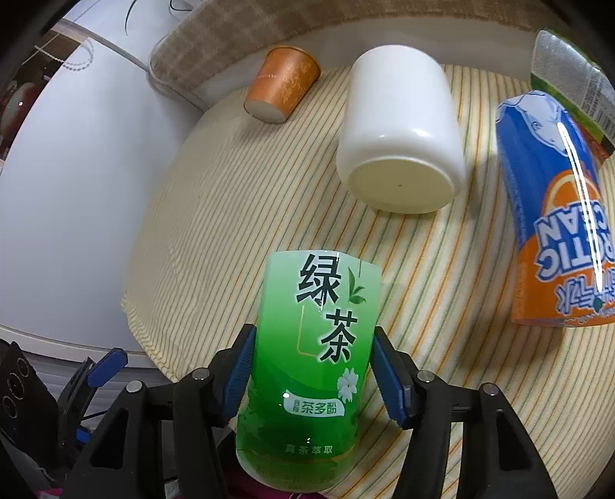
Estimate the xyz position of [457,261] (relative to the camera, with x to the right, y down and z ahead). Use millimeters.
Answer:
(87, -3, 119)

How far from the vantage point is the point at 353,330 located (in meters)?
0.10

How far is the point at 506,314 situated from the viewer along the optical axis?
97 millimetres

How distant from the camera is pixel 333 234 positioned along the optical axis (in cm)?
16.1

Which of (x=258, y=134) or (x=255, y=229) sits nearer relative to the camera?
(x=255, y=229)

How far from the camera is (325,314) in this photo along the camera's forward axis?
95mm

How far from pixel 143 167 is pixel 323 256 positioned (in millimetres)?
504

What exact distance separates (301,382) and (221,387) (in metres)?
0.03

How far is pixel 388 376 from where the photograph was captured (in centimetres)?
7.9

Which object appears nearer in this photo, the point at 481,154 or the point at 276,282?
the point at 276,282

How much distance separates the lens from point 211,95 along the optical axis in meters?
0.35

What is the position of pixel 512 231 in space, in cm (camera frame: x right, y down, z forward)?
(12.5, -2.2, 10.5)

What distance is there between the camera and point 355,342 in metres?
0.10

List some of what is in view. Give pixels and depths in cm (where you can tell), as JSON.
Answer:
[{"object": "orange paper cup", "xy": [282, 84], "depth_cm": 18.8}, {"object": "white cup", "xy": [402, 134], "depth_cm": 7.6}, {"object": "blue-and-orange drink cup", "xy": [554, 214]}, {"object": "clear green-labelled bottle", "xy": [314, 377]}]

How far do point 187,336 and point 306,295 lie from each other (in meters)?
0.17

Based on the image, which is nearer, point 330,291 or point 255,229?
point 330,291

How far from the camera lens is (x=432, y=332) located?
0.12 meters

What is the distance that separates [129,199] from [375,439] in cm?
56.5
